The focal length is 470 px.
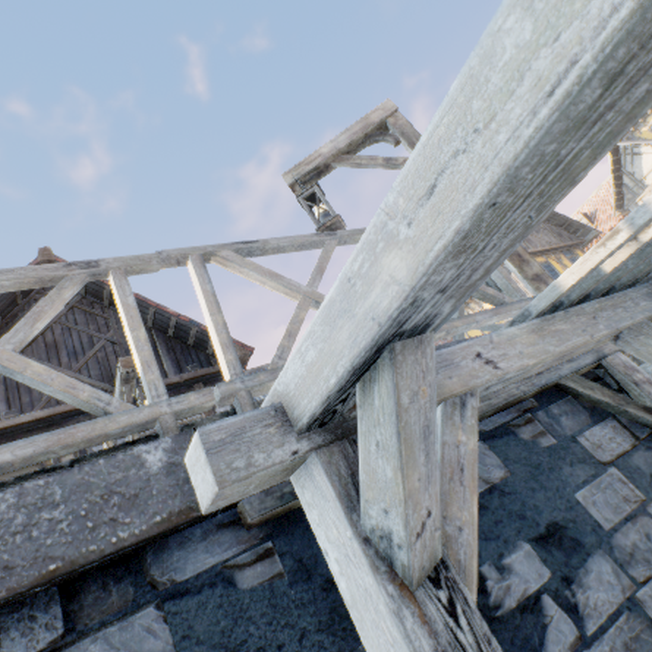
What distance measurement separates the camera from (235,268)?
302 centimetres

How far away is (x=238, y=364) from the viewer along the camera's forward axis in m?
2.56

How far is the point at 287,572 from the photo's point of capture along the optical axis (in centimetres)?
216

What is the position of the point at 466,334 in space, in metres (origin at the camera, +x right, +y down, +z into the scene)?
(6.70, 0.31, 23.21)

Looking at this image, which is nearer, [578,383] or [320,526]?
[320,526]

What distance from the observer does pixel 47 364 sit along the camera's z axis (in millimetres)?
7875

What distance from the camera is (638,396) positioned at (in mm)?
3698

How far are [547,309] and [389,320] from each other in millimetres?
1596

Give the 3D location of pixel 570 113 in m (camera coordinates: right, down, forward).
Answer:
(0.36, -0.32, 0.70)

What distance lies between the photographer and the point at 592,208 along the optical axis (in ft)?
99.3

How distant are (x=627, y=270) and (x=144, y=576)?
106 inches

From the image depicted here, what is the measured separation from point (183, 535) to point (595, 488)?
2.43 meters

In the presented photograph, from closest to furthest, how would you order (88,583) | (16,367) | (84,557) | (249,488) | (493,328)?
(249,488) < (84,557) < (88,583) < (16,367) < (493,328)

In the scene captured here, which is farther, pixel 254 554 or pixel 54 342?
pixel 54 342

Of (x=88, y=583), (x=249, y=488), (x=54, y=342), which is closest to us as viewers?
(x=249, y=488)

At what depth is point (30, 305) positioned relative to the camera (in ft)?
27.4

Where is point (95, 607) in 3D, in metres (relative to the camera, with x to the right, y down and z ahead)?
(-0.89, 1.08, 1.85)

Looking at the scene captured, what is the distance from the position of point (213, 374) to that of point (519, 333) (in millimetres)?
7475

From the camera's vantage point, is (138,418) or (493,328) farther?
(493,328)

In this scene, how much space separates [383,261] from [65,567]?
163 centimetres

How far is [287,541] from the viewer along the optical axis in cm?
225

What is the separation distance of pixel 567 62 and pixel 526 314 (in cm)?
188

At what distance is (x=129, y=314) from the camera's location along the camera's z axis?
2479mm
